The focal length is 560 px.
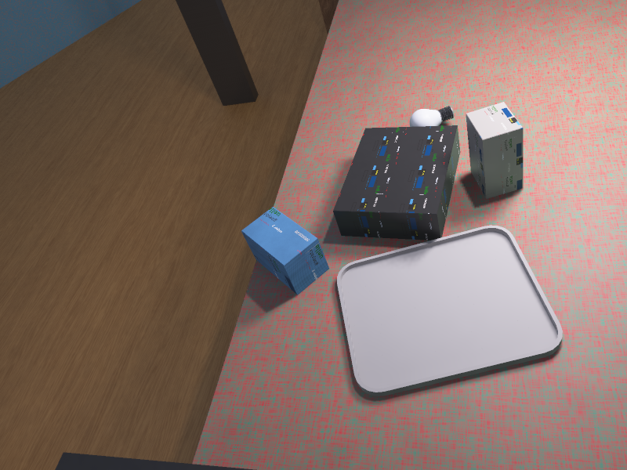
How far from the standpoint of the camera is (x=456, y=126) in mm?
972

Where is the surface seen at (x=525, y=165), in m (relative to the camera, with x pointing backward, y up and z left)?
(-0.949, 0.119, -0.362)

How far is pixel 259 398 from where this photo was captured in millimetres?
778

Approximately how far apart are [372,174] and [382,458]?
0.46m

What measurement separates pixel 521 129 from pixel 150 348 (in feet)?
4.48

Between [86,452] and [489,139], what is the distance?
139.8 cm

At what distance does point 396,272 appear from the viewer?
0.86 m

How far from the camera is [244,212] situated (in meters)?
2.12

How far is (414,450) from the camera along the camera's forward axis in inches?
26.46

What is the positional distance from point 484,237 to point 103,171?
7.085ft

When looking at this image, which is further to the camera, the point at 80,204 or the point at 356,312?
the point at 80,204

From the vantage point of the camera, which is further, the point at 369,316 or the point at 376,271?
the point at 376,271

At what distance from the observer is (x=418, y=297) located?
2.686 ft

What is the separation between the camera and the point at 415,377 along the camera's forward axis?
2.406 ft

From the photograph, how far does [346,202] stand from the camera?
35.95 inches

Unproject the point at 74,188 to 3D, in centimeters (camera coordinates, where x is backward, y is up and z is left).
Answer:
(-256.1, 21.5, 110.4)

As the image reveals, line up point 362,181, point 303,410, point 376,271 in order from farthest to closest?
1. point 362,181
2. point 376,271
3. point 303,410
